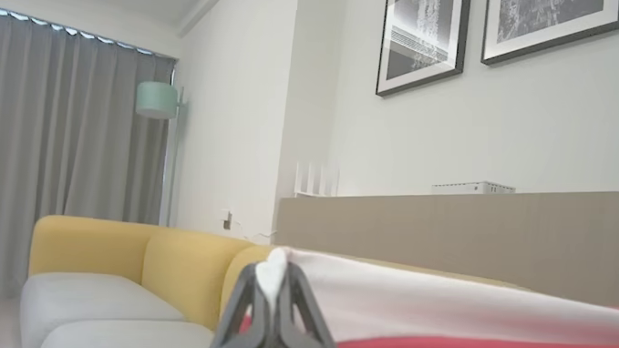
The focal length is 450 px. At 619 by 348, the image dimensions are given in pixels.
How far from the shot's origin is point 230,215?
2.447 m

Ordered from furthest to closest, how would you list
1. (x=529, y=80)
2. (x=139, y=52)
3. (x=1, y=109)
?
(x=139, y=52), (x=1, y=109), (x=529, y=80)

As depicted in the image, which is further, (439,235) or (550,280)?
(439,235)

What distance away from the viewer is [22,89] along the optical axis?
3.206 metres

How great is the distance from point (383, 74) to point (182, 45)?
2416 millimetres

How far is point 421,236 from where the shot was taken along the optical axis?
133.5 cm

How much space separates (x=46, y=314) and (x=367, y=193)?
1.386 m

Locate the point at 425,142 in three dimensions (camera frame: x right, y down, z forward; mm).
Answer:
(440, -114, 1789)

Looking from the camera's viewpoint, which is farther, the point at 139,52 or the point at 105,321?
the point at 139,52

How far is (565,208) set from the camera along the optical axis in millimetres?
1016

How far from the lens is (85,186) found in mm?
3390

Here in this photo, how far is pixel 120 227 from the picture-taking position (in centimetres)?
271.0

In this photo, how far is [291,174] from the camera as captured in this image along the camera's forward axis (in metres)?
2.133

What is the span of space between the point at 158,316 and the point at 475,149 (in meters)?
1.287

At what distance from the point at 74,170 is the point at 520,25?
3.117m

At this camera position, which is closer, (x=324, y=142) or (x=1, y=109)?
(x=324, y=142)

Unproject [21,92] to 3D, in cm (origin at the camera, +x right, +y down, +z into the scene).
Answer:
(-212.6, -61.5, 320.3)

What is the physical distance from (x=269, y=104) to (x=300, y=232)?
74.2 centimetres

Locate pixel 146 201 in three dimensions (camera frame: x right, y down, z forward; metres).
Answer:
(-1.371, 0.228, 3.653)

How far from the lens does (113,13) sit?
3.619m

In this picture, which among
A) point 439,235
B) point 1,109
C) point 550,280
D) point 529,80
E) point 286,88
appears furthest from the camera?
point 1,109

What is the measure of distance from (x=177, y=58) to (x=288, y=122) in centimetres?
217.3

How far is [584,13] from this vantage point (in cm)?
136.6
